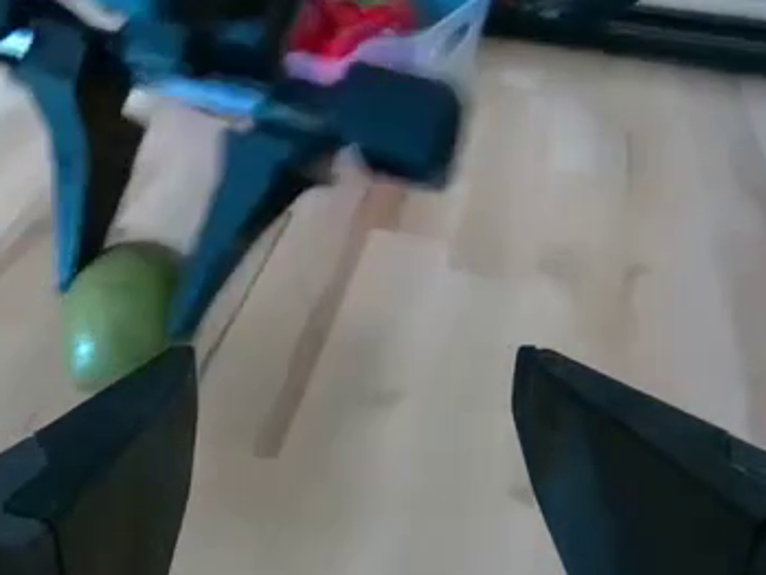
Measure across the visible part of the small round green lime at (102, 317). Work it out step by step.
Physical size ≈ 3.7 cm
Endpoints: (62, 317), (167, 317)
Size in pixels = 167 - 62 = 105 px
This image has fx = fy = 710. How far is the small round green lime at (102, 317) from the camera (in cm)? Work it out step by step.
Distance = focal length · physical size / size in pixels = 710 · 3.7 / 105 = 25.0 cm
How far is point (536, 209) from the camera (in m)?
0.40
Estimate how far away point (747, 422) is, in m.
0.29
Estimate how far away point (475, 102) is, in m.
0.50
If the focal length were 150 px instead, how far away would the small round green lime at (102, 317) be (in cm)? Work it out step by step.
Distance = focal length · physical size / size in pixels = 150 · 3.7 / 105 = 5.3 cm
